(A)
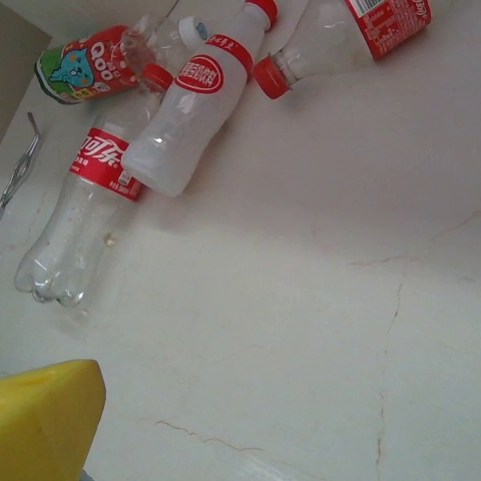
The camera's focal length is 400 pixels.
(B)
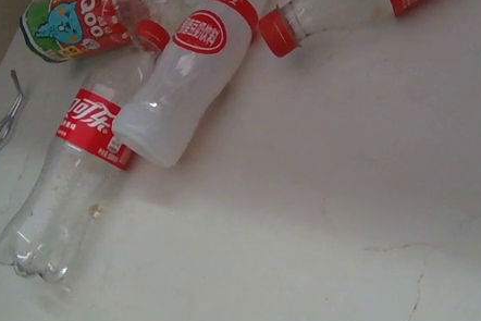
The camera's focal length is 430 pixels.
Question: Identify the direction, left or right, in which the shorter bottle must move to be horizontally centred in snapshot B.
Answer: right

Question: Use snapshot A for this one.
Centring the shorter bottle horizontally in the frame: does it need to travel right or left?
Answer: left

